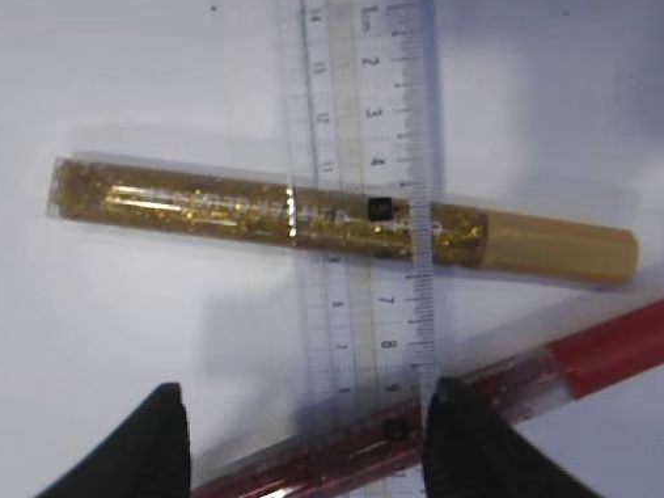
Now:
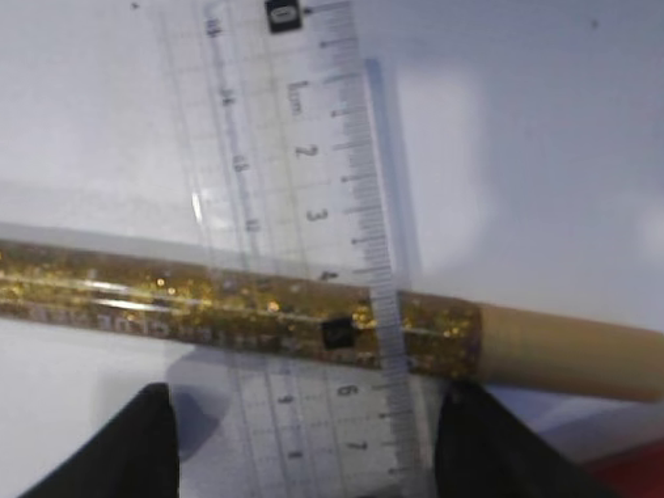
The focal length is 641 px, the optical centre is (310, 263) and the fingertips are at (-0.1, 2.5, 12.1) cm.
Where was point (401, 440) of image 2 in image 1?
[422, 320]
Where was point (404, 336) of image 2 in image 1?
[431, 237]
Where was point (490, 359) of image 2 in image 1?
[496, 254]
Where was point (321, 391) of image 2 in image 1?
[368, 281]
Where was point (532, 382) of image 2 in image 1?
[527, 272]
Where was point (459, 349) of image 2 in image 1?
[473, 246]
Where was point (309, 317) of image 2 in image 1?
[361, 220]
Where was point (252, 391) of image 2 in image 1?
[313, 284]
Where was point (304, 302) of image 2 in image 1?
[358, 207]
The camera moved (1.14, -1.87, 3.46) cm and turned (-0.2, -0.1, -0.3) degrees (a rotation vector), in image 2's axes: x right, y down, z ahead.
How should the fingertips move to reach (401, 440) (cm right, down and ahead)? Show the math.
Match in image 1: (422, 320)
Lens distortion: small
Corrected for the turn = (422, 320) rotated by (0.2, 0.1, 0.3) degrees = (423, 318)
Parallax in y = 318 - 440 = -122 px
Pixels from centre = 318 - 263 = 55 px
Depth = (focal length · move down - pixels from centre · move ahead) / parallax = (641 · (-1.87) - 55 · 3.46) / (-122) = (-1198.67 - 190.3) / (-122) = -1388.97 / (-122) = 11.4 cm
Right of the camera = (x - centre x) · depth / focal length = (401 - 310) · 11.4 / 641 = 1.6 cm
Down from the camera = (y - centre y) · depth / focal length = (440 - 263) · 11.4 / 641 = 3.1 cm
From the fingertips = (right, down, depth) - fingertips = (1.6, 3.1, 11.4) - (-0.1, 2.5, 12.1) = (1.7, 0.6, -0.7) cm
Would closing now pinch that exact spot? yes
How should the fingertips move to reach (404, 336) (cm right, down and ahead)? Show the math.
Match in image 1: (431, 237)
Lens distortion: small
Corrected for the turn = (431, 237) rotated by (0.2, 0.1, 0.3) degrees = (432, 235)
Parallax in y = 235 - 336 = -101 px
Pixels from centre = 235 - 263 = -28 px
Depth = (focal length · move down - pixels from centre · move ahead) / parallax = (641 · (-1.87) - (-28) · 3.46) / (-101) = (-1198.67 - (-96.88)) / (-101) = -1101.79 / (-101) = 10.9 cm
Right of the camera = (x - centre x) · depth / focal length = (404 - 310) · 10.9 / 641 = 1.6 cm
Down from the camera = (y - centre y) · depth / focal length = (336 - 263) · 10.9 / 641 = 1.2 cm
From the fingertips = (right, down, depth) - fingertips = (1.6, 1.2, 10.9) - (-0.1, 2.5, 12.1) = (1.7, -1.3, -1.2) cm
Would closing now pinch that exact spot? maybe
